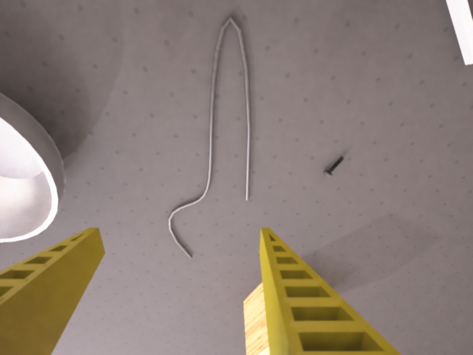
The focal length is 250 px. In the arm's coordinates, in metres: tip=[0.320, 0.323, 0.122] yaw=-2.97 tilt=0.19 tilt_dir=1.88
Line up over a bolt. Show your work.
Bolt: pixel (336, 164)
Where the gripper would land: (197, 156)
Error right in the picture ≈ 0.106 m
Error up in the picture ≈ -0.005 m
Picture right, in the arm's axes = (cos(yaw), sin(yaw)) = (cos(-2.97), sin(-2.97)) = (-0.985, -0.171)
Picture up, in the arm's axes = (-sin(yaw), cos(yaw)) = (0.171, -0.985)
Move = error right × picture right + error up × picture up = 0.106 × (-0.985, -0.171) + (-0.005) × (0.171, -0.985) = (-0.105, -0.013) m
Target = tip + move = (0.320, 0.323) + (-0.105, -0.013) = (0.215, 0.310) m
Length of the move = √((-0.105)² + (-0.013)²) = 0.106 m
Lined up before moving (within 0.02 m)? 0.106 ≥ 0.02, so no
